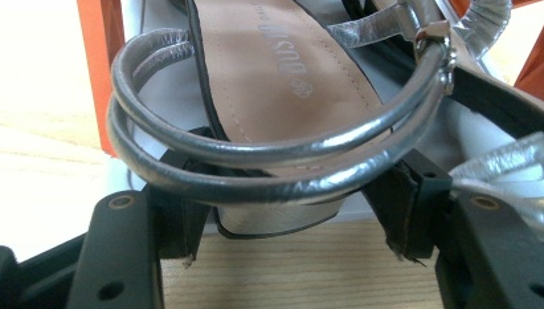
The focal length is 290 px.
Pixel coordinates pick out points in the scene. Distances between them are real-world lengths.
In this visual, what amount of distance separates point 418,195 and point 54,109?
0.149 metres

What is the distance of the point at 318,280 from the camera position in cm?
12.1

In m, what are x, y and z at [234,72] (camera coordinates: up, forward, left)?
(0.025, 0.089, 0.011)

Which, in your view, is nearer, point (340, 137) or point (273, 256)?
point (340, 137)

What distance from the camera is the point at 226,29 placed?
9.9cm

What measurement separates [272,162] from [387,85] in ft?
0.497

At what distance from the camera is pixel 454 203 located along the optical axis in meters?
0.071

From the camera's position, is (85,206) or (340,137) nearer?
(340,137)

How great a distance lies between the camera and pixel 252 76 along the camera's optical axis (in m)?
0.089

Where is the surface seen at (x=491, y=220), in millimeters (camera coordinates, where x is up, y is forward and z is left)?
(-15, 63, -48)

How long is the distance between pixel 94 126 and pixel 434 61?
0.135 metres

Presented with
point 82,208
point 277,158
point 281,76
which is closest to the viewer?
point 277,158

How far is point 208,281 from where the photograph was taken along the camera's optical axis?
0.364ft

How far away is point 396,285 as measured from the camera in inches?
5.02

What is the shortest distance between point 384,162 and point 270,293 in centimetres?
7.7

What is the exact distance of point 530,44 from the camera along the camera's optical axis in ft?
0.837

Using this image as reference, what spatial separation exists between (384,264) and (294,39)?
0.105 meters

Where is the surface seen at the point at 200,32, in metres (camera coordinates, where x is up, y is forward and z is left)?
(0.041, 0.097, 0.024)

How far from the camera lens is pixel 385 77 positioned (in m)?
0.187

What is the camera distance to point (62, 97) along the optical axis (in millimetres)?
131

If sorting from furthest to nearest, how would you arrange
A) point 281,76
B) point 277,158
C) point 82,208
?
point 82,208
point 281,76
point 277,158

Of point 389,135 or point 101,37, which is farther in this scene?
point 101,37

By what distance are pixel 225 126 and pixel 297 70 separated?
0.032m
